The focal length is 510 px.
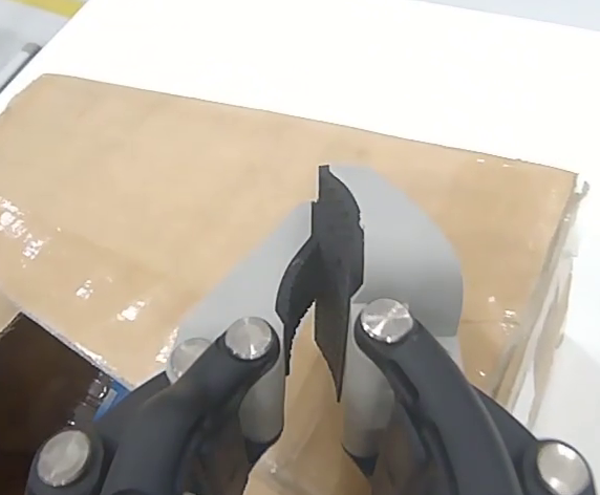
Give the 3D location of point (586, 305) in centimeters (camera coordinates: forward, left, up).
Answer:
(27.7, -15.9, -3.4)

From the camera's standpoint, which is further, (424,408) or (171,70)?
(171,70)

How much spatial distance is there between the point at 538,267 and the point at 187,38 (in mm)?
522

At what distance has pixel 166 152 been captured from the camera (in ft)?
0.734

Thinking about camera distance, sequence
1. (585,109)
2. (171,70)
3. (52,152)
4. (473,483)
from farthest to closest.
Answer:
1. (171,70)
2. (585,109)
3. (52,152)
4. (473,483)

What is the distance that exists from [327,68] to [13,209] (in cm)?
29.5

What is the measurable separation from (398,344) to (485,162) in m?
0.098

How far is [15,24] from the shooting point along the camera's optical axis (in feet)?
7.119

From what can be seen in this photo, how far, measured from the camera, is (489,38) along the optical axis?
0.379m

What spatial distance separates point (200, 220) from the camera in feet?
0.633

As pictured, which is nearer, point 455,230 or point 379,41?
point 455,230

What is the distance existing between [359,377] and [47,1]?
259.2 cm

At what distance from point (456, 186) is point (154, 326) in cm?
10.4

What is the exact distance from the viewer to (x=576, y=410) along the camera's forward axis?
0.855 ft

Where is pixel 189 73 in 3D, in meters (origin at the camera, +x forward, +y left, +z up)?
(0.526, 0.122, 0.182)

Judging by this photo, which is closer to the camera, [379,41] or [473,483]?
[473,483]

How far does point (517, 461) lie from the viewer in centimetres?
7.3

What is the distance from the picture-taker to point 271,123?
20.9cm

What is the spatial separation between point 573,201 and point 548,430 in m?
0.169

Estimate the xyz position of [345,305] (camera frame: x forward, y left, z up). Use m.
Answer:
(0.100, -0.008, -0.012)

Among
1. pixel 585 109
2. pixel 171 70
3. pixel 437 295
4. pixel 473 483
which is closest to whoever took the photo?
pixel 473 483

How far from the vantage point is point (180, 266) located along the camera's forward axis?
169 mm

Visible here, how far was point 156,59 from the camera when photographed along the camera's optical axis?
22.15 inches
